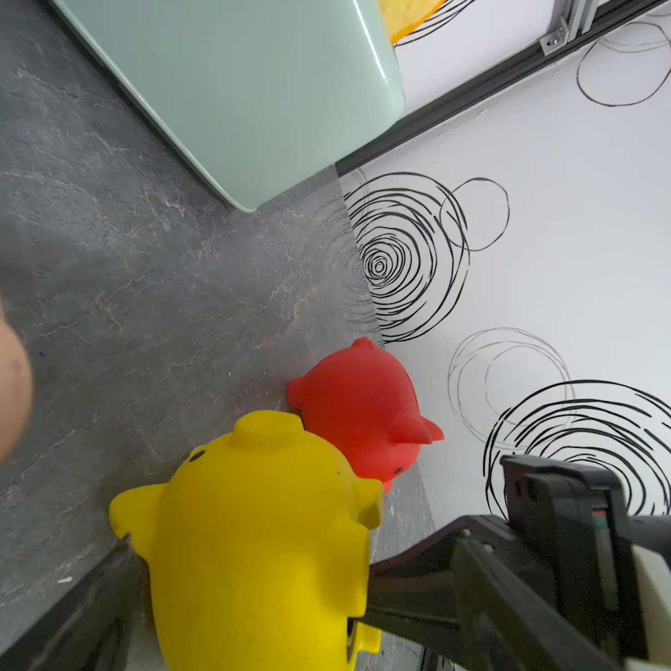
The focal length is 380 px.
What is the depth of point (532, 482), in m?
0.149
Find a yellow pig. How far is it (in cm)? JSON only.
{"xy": [251, 534], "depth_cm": 13.4}
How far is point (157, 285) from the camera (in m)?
0.238
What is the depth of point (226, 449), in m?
0.162
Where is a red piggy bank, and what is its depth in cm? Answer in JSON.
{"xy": [355, 399], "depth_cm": 30.2}
